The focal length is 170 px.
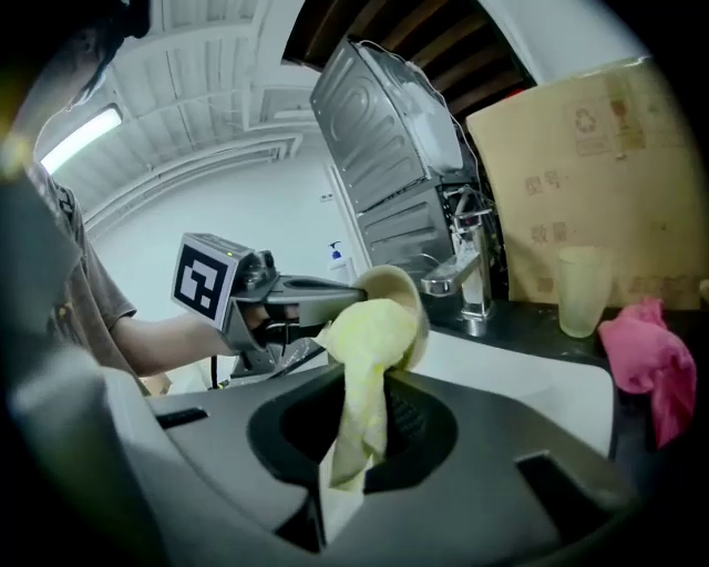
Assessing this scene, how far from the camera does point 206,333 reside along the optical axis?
5.37 inches

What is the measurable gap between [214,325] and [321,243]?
2.258m

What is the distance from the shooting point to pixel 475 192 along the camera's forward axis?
609 mm

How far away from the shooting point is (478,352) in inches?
7.66

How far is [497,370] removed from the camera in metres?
0.156

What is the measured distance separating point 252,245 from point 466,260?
2.211 meters

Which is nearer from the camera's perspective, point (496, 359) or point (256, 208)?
point (496, 359)

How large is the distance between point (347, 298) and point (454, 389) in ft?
0.405

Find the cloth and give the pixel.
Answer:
[372, 337]

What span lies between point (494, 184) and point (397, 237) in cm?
54.0

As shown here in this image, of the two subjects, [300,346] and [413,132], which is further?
[413,132]

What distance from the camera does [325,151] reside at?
2.228 m

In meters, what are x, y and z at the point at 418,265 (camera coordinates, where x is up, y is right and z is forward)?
(0.066, 0.276, 0.706)

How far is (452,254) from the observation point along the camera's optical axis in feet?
1.817

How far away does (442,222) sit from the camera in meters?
0.531

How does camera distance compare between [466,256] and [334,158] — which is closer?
[466,256]

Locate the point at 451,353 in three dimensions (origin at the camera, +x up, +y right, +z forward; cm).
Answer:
(-10.8, 14.2, 21.5)

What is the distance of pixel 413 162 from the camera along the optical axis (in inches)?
19.80
